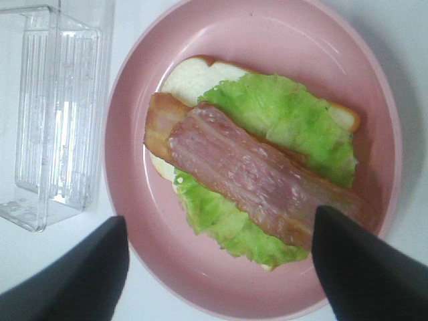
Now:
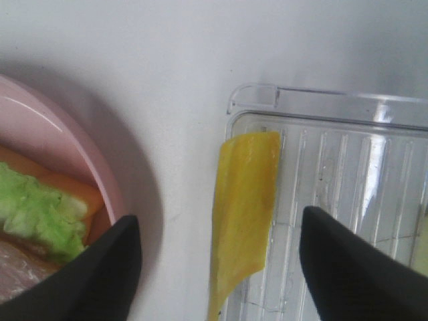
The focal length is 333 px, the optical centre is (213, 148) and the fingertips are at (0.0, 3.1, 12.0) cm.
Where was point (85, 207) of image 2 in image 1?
[352, 119]
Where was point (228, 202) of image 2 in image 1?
out of view
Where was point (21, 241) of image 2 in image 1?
[283, 148]
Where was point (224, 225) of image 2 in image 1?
out of view
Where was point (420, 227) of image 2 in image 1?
out of view
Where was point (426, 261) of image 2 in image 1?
out of view
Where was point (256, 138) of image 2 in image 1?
out of view
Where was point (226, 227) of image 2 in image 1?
out of view
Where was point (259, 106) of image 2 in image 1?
out of view
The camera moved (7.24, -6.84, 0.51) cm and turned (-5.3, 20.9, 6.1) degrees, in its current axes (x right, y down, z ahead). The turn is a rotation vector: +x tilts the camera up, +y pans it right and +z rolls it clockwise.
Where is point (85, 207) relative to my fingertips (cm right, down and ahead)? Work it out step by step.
In image 1: (352, 119)
Lens distortion: small
Corrected for the turn = (352, 119) rotated by (5.3, -20.9, -6.1) degrees = (219, 83)
Parallax in x = 219 − 85 = 134 px
Pixels from centre = 219 − 213 = 6 px
Depth = (focal length × move right − pixels from centre × move ahead) / parallax = (333 × 7.24 − 6 × 0.51) / 134 = (2410.92 − 3.06) / 134 = 2407.86 / 134 = 18.0 cm
Right of the camera = (x − centre x) × depth / focal length = (85 − 213) × 18.0 / 333 = -6.9 cm
Down from the camera = (y − centre y) × depth / focal length = (207 − 148) × 18.0 / 333 = 3.2 cm
Offset = (right, down, depth) − fingertips = (-6.9, 3.2, 18.0) − (0.0, 3.1, 12.0) = (-6.9, 0.1, 6.0) cm
Would closing now pinch that exact spot? no
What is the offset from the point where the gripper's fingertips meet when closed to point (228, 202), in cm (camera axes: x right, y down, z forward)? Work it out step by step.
In image 1: out of view, so can't triangulate
Depth ≈ 14.3 cm
Right of the camera = (x − centre x) × depth / focal length = (228 − 213) × 14.3 / 333 = 0.6 cm
Down from the camera = (y − centre y) × depth / focal length = (202 − 148) × 14.3 / 333 = 2.3 cm
Offset = (right, down, depth) − fingertips = (0.6, 2.3, 14.3) − (0.0, 3.1, 12.0) = (0.6, -0.8, 2.3) cm
Would closing now pinch that exact spot? no
